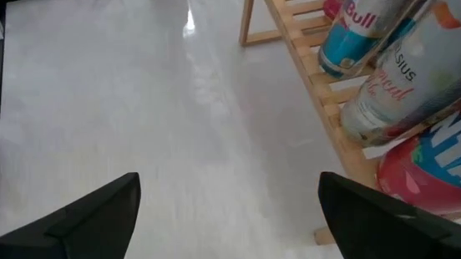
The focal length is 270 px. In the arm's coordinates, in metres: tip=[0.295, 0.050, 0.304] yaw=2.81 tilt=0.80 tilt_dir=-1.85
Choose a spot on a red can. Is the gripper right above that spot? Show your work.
Red can: pixel (427, 167)
Where the gripper would land: (226, 248)
Error right in the image ≈ 0.143 m
Error up in the image ≈ 0.037 m
Image right, in the arm's axes = (cos(yaw), sin(yaw)) = (cos(2.81), sin(2.81)) = (-0.946, 0.326)
Image up, in the arm's axes = (-sin(yaw), cos(yaw)) = (-0.326, -0.946)
Move = error right × image right + error up × image up = 0.143 × (-0.946, 0.326) + 0.037 × (-0.326, -0.946) = (-0.147, 0.012) m
Target = tip + move = (0.295, 0.050) + (-0.147, 0.012) = (0.148, 0.062) m
Length of the move = √((-0.147)² + 0.012²) = 0.147 m
Lined up (within 0.02 m)? 0.147 ≥ 0.02, so no
